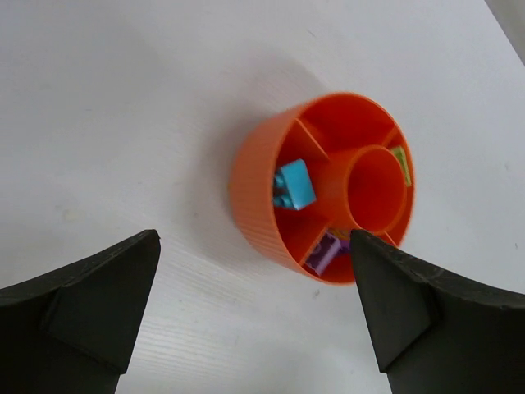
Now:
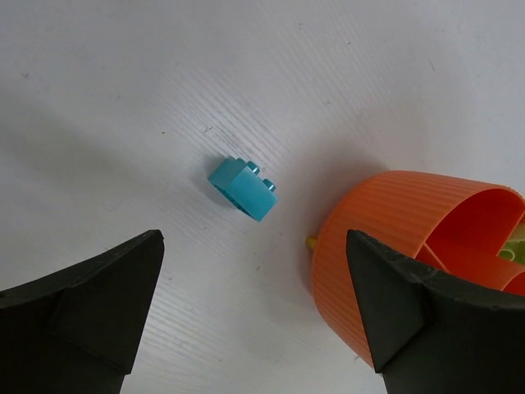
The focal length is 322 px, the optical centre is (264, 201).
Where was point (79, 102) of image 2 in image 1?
[9, 93]
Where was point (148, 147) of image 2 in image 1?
[72, 122]
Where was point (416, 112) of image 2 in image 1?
[302, 72]
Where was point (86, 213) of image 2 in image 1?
[30, 178]
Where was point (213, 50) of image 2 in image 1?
[110, 45]
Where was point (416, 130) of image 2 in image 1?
[307, 86]
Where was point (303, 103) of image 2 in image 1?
[196, 75]
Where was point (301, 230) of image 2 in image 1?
[222, 178]
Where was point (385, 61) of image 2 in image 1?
[260, 35]
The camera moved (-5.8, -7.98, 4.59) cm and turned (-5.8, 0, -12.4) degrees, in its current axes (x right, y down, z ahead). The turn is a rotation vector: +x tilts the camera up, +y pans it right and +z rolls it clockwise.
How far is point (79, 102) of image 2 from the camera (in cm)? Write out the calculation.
In image 1: (9, 93)
Lens distortion: small
With the camera's turn undone = (9, 93) rotated by (5.8, 0, 12.4) degrees = (31, 0)
Disparity in y = 0 - 102 = -102 px
Pixels from centre = 0 - 201 = -201 px
Depth = (focal length * move down - pixels from centre * move ahead) / disparity = (322 * (-7.98) - (-201) * 4.59) / (-102) = (-2569.56 - (-922.59)) / (-102) = -1646.97 / (-102) = 16.1 cm
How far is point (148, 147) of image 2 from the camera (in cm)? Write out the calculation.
In image 1: (72, 122)
Lens distortion: small
With the camera's turn undone = (72, 122) rotated by (5.8, 0, 12.4) degrees = (91, 45)
Disparity in y = 45 - 147 = -102 px
Pixels from centre = 45 - 201 = -156 px
Depth = (focal length * move down - pixels from centre * move ahead) / disparity = (322 * (-7.98) - (-156) * 4.59) / (-102) = (-2569.56 - (-716.04)) / (-102) = -1853.52 / (-102) = 18.2 cm
